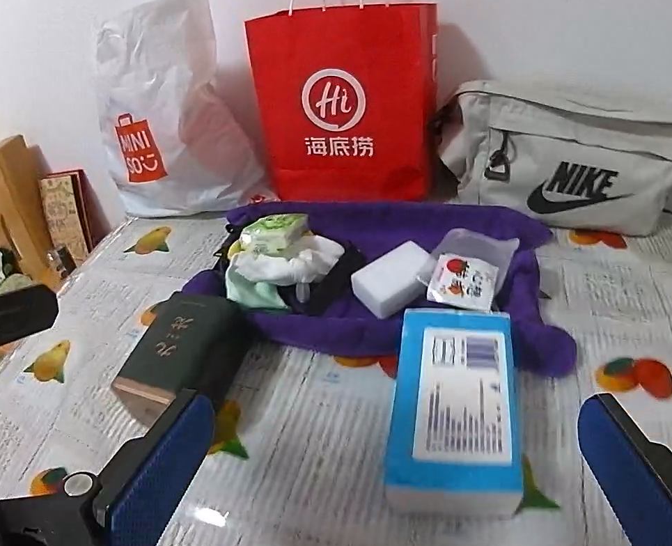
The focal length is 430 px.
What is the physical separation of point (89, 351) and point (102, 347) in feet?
0.06

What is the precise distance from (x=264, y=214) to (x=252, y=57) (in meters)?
0.21

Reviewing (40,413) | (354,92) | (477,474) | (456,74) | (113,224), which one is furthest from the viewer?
(113,224)

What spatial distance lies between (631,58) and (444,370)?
553 millimetres

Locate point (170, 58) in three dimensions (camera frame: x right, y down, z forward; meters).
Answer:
(-0.223, -0.271, 0.476)

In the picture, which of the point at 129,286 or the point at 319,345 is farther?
the point at 129,286

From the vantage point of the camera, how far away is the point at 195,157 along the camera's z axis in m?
0.55

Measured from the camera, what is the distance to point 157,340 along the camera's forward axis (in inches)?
13.90

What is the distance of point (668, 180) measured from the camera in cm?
42.7

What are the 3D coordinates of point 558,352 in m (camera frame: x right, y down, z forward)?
(0.196, 0.072, 0.339)

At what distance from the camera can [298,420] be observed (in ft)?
1.15

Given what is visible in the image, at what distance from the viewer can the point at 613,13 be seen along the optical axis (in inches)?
17.17

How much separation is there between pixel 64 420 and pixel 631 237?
2.400 feet

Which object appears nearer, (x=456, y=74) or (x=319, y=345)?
(x=319, y=345)

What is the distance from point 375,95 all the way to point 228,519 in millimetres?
479

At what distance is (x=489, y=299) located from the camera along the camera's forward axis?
38.8cm

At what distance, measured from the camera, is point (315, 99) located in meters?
0.52

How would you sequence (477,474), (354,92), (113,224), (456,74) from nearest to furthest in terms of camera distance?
(477,474), (354,92), (456,74), (113,224)

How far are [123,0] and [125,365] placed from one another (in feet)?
2.18

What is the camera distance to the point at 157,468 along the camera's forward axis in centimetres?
8.5

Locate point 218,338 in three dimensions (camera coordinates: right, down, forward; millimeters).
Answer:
(-102, 55, 358)

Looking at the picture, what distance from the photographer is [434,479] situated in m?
0.24

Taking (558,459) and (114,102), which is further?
(114,102)
